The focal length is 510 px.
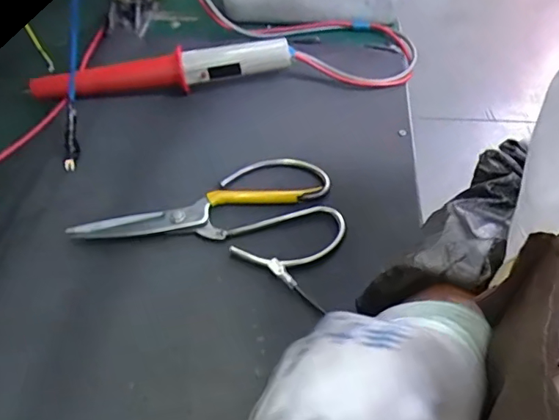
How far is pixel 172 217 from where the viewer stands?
391mm

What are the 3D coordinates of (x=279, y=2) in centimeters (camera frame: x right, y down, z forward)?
(0.0, -23.8, 58.1)

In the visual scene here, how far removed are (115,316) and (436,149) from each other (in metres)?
1.360

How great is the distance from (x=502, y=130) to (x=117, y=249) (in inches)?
59.68

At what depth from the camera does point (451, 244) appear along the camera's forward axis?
25.7 cm

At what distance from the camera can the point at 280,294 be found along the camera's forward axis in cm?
35.5

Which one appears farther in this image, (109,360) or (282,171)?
(282,171)

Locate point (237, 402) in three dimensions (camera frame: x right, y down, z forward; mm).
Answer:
(-25, 115, 304)

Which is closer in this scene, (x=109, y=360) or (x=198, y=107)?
(x=109, y=360)

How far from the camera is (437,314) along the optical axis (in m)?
0.237

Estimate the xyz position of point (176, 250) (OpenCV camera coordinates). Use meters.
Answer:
(-0.077, 0.030, 0.377)

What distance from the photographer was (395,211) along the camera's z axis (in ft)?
2.020

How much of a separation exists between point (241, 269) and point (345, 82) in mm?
245

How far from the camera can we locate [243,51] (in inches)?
19.57

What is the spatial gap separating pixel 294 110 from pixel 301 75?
0.045 metres

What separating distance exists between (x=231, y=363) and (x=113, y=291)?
0.099 meters

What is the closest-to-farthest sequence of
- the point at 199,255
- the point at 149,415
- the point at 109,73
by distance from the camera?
1. the point at 149,415
2. the point at 199,255
3. the point at 109,73

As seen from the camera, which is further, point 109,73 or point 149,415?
point 109,73

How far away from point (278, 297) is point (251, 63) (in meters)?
0.251

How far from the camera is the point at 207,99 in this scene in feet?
1.637

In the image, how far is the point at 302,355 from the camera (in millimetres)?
185

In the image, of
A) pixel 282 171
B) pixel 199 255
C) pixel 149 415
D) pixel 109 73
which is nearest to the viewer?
pixel 149 415

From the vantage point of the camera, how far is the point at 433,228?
29.0 centimetres
